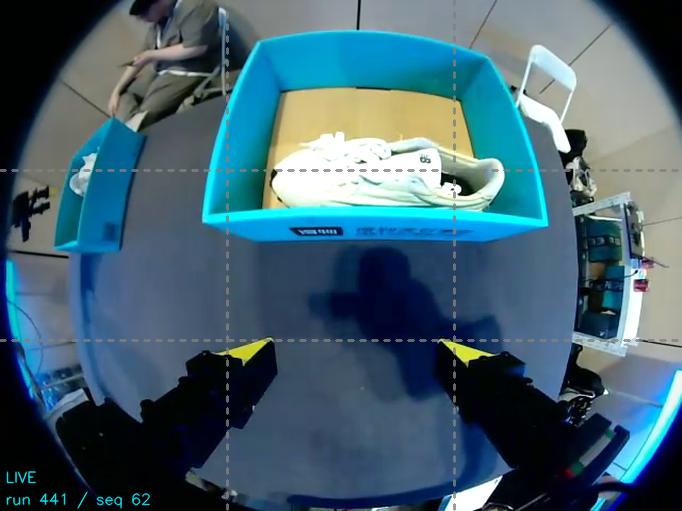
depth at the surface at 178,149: 31.8cm
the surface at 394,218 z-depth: 18.7cm
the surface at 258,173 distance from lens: 28.8cm
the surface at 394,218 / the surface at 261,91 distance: 28.8cm
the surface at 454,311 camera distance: 32.0cm
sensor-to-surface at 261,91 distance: 24.4cm
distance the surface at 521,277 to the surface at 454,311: 15.5cm
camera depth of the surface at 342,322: 31.4cm
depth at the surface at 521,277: 32.6cm
